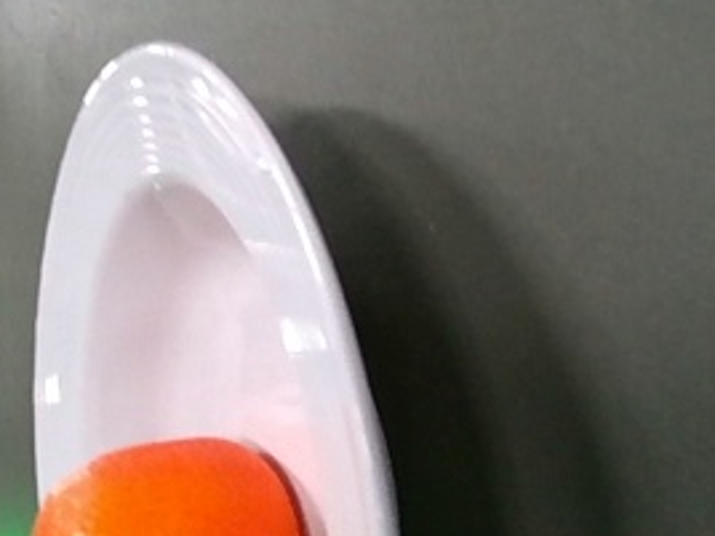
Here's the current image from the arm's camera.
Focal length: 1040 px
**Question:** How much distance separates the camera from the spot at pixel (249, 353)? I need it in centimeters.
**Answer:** Roughly 25.1 centimeters.

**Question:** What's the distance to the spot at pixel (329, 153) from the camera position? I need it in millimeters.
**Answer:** Roughly 230 millimeters.

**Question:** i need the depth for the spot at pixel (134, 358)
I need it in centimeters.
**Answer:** Roughly 30.4 centimeters.

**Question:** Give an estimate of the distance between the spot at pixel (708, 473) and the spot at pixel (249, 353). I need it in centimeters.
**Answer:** Roughly 13.2 centimeters.

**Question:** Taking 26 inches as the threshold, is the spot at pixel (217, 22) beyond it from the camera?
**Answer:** No.

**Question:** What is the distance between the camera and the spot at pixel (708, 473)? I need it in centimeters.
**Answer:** Roughly 14.2 centimeters.

